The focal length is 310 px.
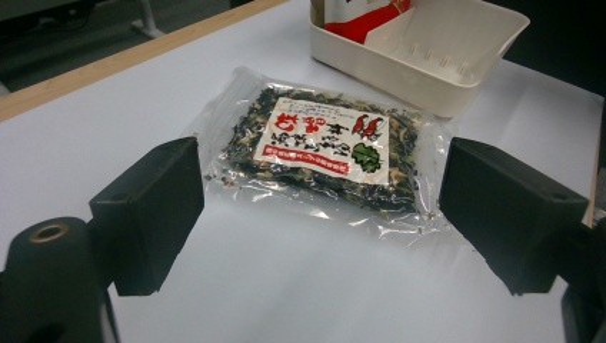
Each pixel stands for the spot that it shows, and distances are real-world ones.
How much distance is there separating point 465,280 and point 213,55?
15.39 inches

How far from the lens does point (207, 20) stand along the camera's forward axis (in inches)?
20.53

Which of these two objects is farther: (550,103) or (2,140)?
(550,103)

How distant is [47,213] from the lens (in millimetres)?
245

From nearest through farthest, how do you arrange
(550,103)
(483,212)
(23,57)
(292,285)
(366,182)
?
(483,212), (292,285), (366,182), (550,103), (23,57)

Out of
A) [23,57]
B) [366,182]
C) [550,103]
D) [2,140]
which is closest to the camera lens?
[366,182]

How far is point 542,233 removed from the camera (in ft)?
0.229

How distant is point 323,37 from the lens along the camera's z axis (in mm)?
391

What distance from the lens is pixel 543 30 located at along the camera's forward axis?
445 millimetres

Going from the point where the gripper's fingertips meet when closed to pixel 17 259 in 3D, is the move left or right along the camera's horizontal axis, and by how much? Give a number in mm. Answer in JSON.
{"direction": "left", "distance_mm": 57}

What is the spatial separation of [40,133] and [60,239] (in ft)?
1.049

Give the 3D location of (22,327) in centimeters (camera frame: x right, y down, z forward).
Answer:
(-4.1, 2.3, 4.5)

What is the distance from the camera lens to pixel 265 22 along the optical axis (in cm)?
50.2

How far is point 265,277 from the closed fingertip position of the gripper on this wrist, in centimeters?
14.9

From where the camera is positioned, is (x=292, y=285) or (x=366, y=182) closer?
(x=292, y=285)

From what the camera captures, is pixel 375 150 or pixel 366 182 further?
pixel 375 150

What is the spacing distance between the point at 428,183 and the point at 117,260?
10.47 inches

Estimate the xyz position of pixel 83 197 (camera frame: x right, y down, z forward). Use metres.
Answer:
(-0.183, 0.022, 0.257)

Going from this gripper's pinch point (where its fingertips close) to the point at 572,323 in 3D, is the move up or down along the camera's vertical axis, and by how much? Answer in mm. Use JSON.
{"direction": "down", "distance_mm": 34}

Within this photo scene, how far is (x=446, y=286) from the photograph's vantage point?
0.771ft

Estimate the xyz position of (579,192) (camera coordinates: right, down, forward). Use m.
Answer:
(0.282, 0.021, 0.314)

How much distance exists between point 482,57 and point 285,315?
0.405 metres

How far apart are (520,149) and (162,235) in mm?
393

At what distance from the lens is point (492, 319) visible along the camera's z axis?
0.223m

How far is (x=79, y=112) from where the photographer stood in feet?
1.062

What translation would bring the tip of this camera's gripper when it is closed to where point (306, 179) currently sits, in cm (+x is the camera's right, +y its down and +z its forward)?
(-0.2, 1.1, 15.8)

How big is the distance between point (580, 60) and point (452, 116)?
10.01 inches
